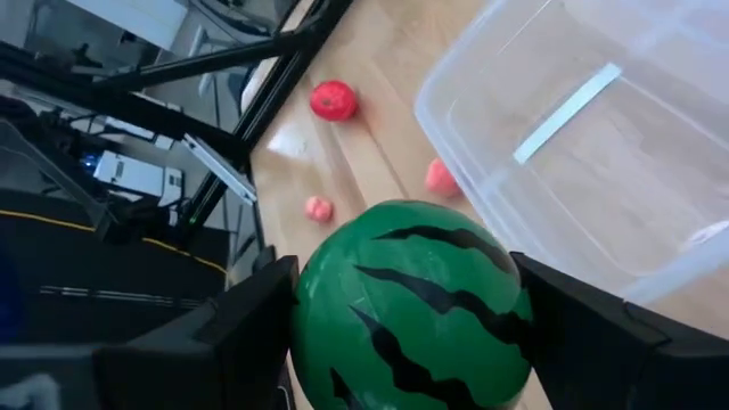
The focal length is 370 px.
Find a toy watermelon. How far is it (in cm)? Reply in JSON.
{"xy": [414, 308], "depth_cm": 6.9}
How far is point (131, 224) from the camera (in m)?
0.67
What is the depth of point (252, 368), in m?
0.07
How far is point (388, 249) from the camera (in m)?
0.07
